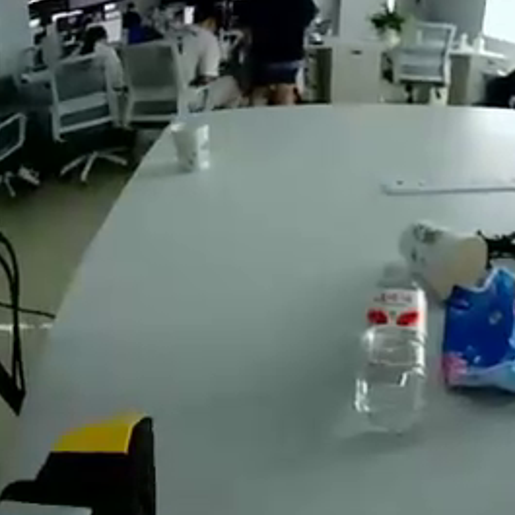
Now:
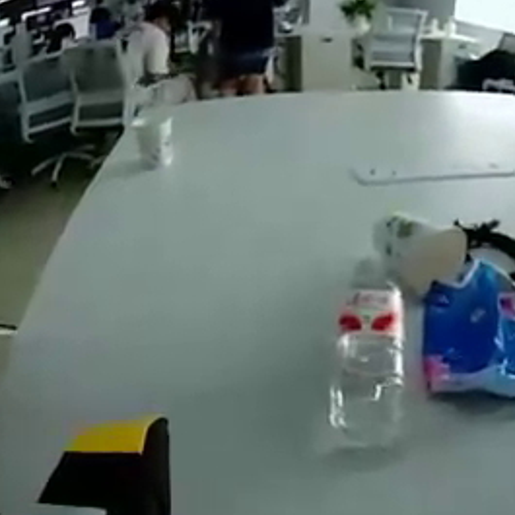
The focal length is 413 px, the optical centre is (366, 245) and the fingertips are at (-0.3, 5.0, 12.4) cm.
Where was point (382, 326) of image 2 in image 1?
[407, 322]
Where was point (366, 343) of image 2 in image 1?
[391, 336]
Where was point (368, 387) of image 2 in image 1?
[393, 375]
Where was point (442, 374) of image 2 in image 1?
[459, 368]
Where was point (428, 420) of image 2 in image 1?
[445, 411]
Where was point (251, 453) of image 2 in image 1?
[277, 437]
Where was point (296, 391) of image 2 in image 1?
[321, 383]
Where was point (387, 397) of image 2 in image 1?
[411, 385]
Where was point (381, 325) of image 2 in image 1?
[406, 321]
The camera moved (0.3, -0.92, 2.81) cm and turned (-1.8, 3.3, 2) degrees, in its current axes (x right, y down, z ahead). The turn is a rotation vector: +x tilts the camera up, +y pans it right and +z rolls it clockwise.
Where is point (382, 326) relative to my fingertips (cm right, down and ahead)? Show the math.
Same point in image 1: (407, 322)
Lens distortion: small
Without the rotation = (407, 322) rotated by (1.8, -3.3, -2) degrees = (385, 307)
Parallax in y = 307 - 326 = -19 px
Pixels from centre = 307 - 245 = 62 px
Depth = (focal length * move down - pixels from centre * move ahead) / parallax = (413 * (-0.92) - 62 * 2.81) / (-19) = (-379.96 - 174.22) / (-19) = -554.18 / (-19) = 29.2 cm
Right of the camera = (x - centre x) * depth / focal length = (382 - 366) * 29.2 / 413 = 1.1 cm
Down from the camera = (y - centre y) * depth / focal length = (326 - 245) * 29.2 / 413 = 5.7 cm
Offset = (right, down, depth) - fingertips = (1.1, 5.7, 29.2) - (-0.3, 5.0, 12.4) = (1.4, 0.7, 16.8) cm
Between the fingers? no
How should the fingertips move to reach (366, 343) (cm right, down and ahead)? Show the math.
Same point in image 1: (391, 336)
Lens distortion: small
Without the rotation = (391, 336) rotated by (1.8, -3.3, -2) degrees = (370, 322)
Parallax in y = 322 - 343 = -21 px
Pixels from centre = 322 - 245 = 77 px
Depth = (focal length * move down - pixels from centre * move ahead) / parallax = (413 * (-0.92) - 77 * 2.81) / (-21) = (-379.96 - 216.37) / (-21) = -596.33 / (-21) = 28.4 cm
Right of the camera = (x - centre x) * depth / focal length = (366 - 366) * 28.4 / 413 = 0.0 cm
Down from the camera = (y - centre y) * depth / focal length = (343 - 245) * 28.4 / 413 = 6.7 cm
Offset = (right, down, depth) - fingertips = (0.0, 6.7, 28.4) - (-0.3, 5.0, 12.4) = (0.3, 1.7, 16.0) cm
Between the fingers? no
